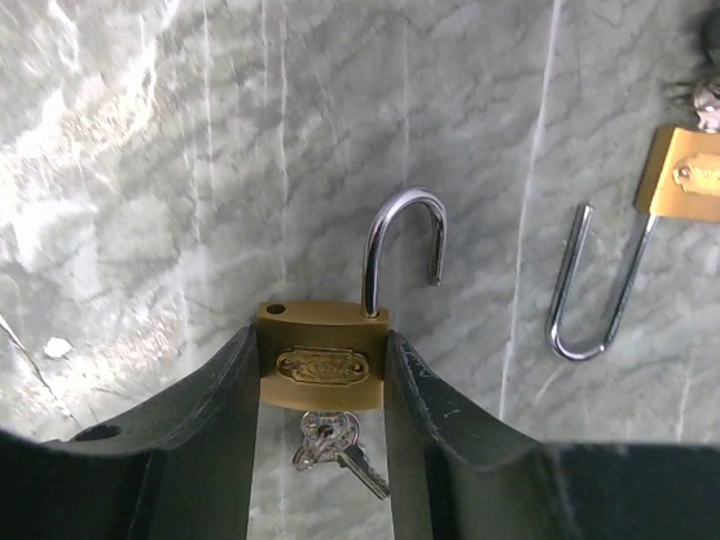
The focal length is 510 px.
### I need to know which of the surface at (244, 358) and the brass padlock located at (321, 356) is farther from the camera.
The brass padlock located at (321, 356).

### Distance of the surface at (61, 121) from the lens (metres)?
0.125 metres.

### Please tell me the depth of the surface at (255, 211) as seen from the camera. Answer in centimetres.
14.1 centimetres.

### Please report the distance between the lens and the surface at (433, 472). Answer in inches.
2.4 inches.

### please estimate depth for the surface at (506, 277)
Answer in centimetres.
16.3 centimetres.

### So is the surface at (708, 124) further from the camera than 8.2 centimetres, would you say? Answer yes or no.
Yes.

